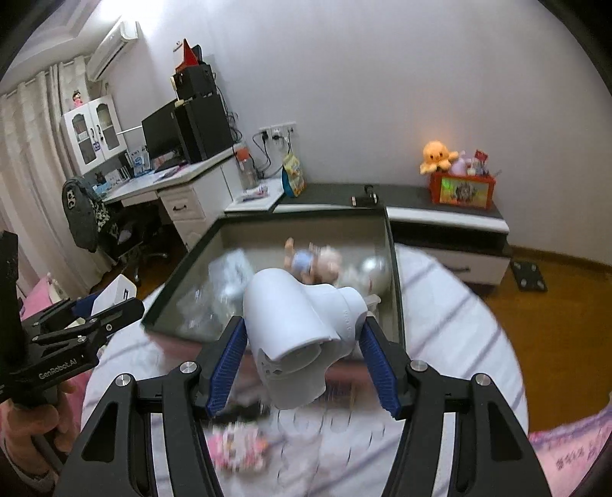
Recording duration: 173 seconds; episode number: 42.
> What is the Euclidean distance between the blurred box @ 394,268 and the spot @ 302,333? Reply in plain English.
The real-world distance between the blurred box @ 394,268 and the spot @ 302,333 is approximately 7.1 in.
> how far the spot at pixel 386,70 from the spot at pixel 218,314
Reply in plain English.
The Euclidean distance from the spot at pixel 386,70 to the spot at pixel 218,314 measures 48.9 in.
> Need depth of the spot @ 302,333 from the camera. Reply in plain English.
The distance between the camera and the spot @ 302,333 comes out to 3.0 in.
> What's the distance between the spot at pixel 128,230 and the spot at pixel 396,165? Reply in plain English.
The segment joining the spot at pixel 128,230 and the spot at pixel 396,165 has a length of 74.9 in.
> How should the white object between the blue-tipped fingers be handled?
It should be held firmly but gently so that it neither slips nor becomes damaged.
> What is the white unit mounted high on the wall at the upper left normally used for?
Cooling the air in the room
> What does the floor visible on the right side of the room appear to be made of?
The floor appears to be made of wood or a wood-like material.
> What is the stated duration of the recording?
173 seconds
